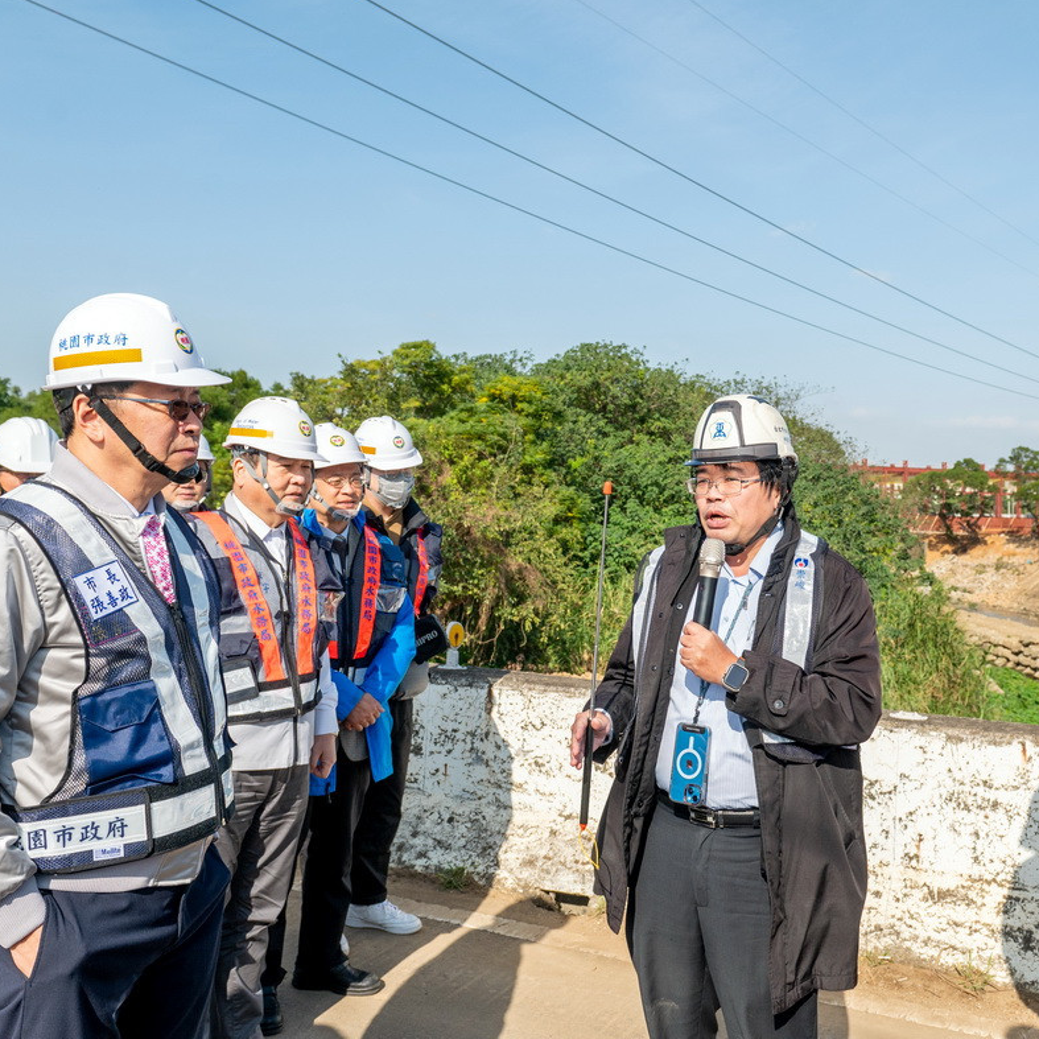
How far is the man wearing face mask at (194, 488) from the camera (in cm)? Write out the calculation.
Edge pixels: (210, 445), (168, 504)
Real size: about 31.4 cm
Size in pixels = sqrt((210 - 168)^2 + (504 - 445)^2) = 72 px
Focal length: about 1050 px
Distance = focal length * real size / size in pixels = 1050 * 31.4 / 72 = 457.9 cm
